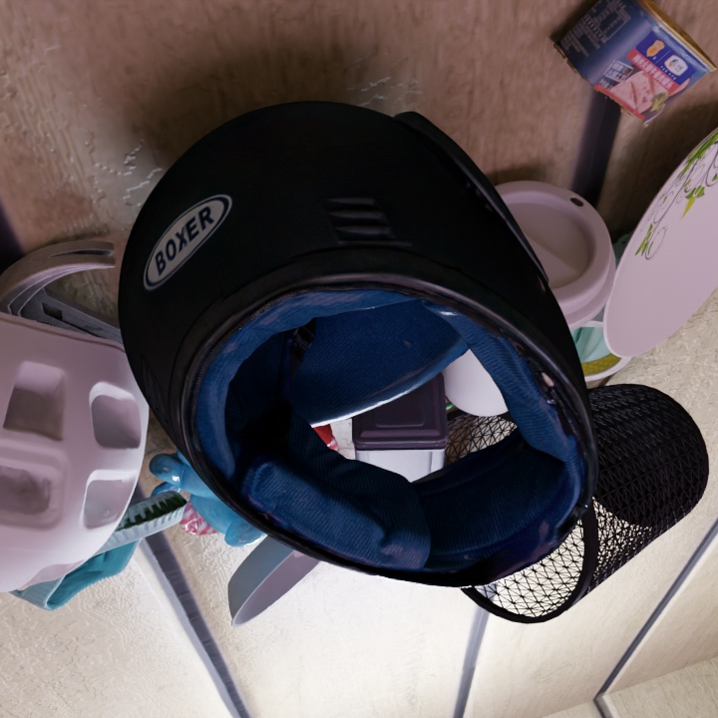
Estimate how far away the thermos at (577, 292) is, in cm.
76.7
